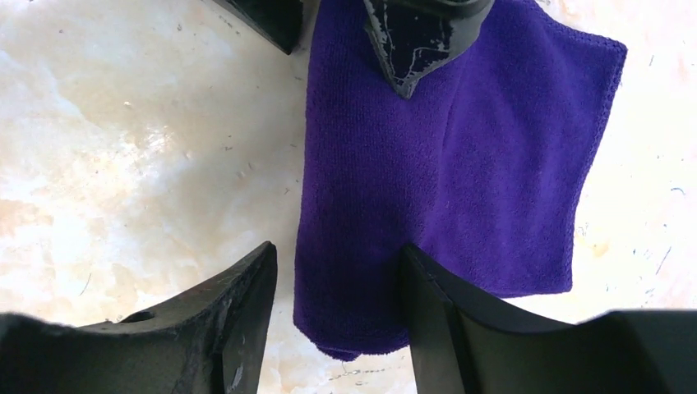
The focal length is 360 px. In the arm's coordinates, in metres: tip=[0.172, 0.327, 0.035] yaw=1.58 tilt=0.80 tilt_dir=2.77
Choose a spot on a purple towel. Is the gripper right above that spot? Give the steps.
Purple towel: at (449, 170)
Going straight down, the gripper lands at: (339, 248)
Gap right in the image ≈ 0.059 m
Gap up in the image ≈ 0.031 m
Image right, in the arm's axes = (cos(yaw), sin(yaw)) = (cos(1.58), sin(1.58)) = (-0.009, 1.000)
Image up, in the arm's axes = (-sin(yaw), cos(yaw)) = (-1.000, -0.009)
Move = gap right × image right + gap up × image up = 0.059 × (-0.009, 1.000) + 0.031 × (-1.000, -0.009) = (-0.032, 0.059) m
Goal = tip + move = (0.172, 0.327) + (-0.032, 0.059) = (0.140, 0.386) m
Distance to move = √((-0.032)² + 0.059²) = 0.067 m
Lined up (within 0.02 m)? 0.067 ≥ 0.02, so no
